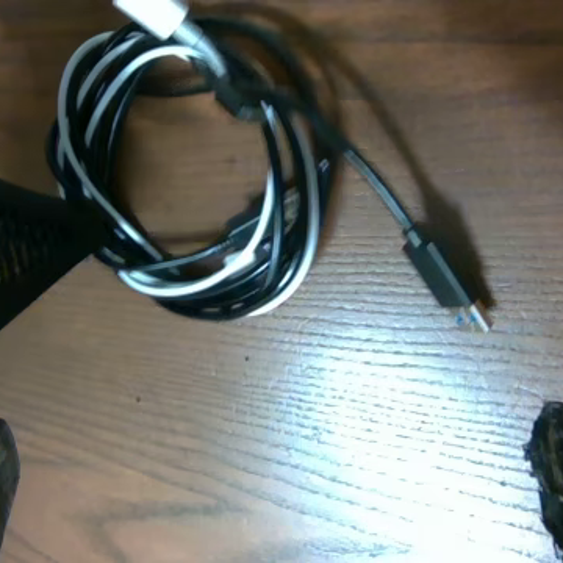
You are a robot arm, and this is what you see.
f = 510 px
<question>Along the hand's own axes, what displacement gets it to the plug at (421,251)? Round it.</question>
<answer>Right by 2 inches / up by 0 inches / forward by 4 inches</answer>
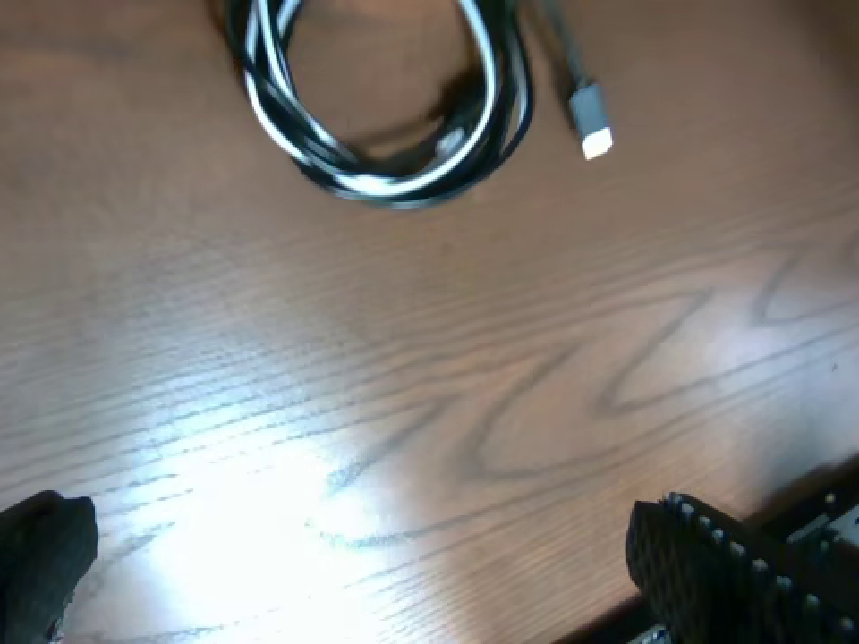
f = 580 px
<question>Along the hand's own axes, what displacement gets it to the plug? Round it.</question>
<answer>Right by 4 inches / up by 2 inches / forward by 9 inches</answer>
